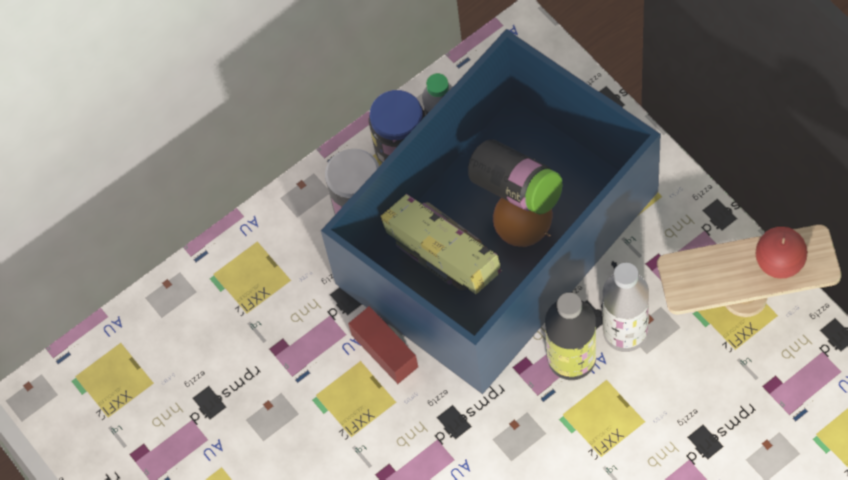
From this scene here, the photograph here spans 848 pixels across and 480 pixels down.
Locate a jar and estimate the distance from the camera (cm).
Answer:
[514,177], 291.5 cm

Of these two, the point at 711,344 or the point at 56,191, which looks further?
the point at 56,191

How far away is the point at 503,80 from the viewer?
3.063 m

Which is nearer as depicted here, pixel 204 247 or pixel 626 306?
pixel 626 306

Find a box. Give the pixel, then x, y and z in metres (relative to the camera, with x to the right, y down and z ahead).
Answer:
(441, 244), at (0.023, 0.006, 2.890)

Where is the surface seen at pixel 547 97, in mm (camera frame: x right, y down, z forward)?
(169, -195, 3042)

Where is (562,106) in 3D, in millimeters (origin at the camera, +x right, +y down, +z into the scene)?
(188, -182, 3030)

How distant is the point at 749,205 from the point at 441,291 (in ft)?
2.851

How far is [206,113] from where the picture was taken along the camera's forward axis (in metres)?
3.283

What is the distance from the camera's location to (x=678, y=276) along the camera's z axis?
2895 millimetres

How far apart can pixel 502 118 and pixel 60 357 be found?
693 mm

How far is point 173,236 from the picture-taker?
3.493 metres

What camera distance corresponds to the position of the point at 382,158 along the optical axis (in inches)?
121.28

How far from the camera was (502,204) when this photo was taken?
2.980 m

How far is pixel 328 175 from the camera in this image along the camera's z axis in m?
2.978

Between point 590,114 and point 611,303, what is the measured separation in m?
0.290

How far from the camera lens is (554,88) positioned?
3002 mm

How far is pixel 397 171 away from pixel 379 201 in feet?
0.156

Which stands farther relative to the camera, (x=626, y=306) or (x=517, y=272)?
(x=517, y=272)
